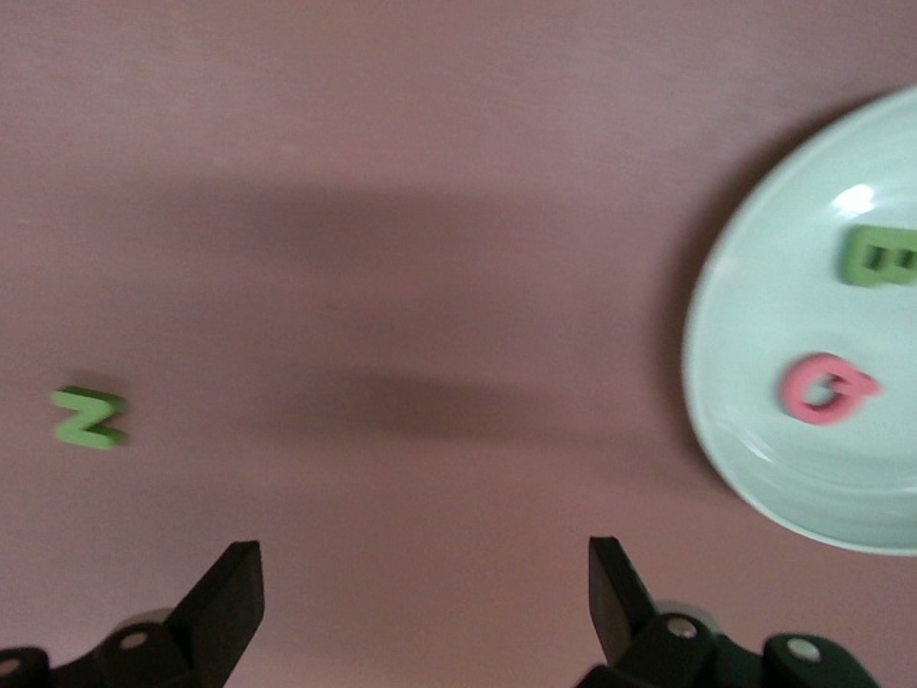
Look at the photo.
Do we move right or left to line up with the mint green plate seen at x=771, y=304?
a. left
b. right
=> b.
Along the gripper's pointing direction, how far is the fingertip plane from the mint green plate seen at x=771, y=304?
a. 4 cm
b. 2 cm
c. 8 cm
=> c.
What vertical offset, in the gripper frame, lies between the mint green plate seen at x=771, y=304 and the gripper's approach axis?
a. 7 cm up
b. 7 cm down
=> a.
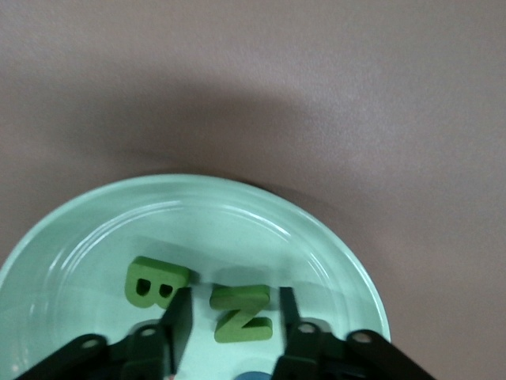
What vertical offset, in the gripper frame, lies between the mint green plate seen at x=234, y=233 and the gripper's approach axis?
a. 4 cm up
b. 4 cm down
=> a.
